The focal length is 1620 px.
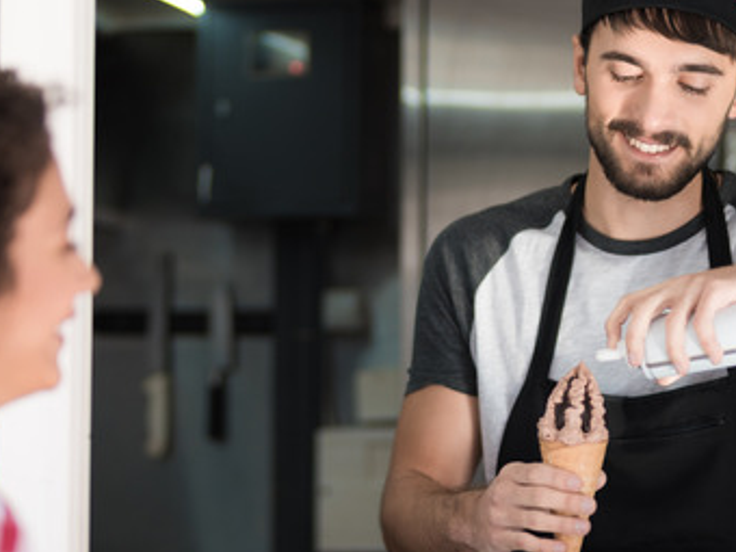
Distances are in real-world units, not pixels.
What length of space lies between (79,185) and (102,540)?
376cm

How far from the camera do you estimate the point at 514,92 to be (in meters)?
3.91

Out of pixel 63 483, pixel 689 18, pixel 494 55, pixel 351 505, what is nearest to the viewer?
pixel 63 483

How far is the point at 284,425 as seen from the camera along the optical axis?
16.7 ft

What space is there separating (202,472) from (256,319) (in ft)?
1.73

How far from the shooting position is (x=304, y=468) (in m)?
5.05

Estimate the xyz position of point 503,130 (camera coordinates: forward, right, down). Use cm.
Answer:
(392, 33, -35)

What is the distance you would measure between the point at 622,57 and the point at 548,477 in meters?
0.57

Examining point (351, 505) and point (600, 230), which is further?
point (351, 505)

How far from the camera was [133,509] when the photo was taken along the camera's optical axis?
5263 millimetres

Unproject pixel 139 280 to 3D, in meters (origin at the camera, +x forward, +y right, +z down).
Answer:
(5.26, -0.74, 0.01)

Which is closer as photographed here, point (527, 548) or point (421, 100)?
point (527, 548)

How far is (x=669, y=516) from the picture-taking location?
81.0 inches

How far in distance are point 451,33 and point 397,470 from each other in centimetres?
199

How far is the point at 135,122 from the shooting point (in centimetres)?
529

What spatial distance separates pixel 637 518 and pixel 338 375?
3.00m

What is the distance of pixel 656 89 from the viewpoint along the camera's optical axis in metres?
2.01

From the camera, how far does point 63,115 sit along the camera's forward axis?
1.70m

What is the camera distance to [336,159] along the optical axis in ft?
15.4

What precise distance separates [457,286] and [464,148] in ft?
5.76

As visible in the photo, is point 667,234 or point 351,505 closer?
point 667,234

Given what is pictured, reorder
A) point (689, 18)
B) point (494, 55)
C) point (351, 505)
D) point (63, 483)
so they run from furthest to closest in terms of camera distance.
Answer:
1. point (351, 505)
2. point (494, 55)
3. point (689, 18)
4. point (63, 483)

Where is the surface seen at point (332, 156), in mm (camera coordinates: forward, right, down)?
(4689, -103, -344)
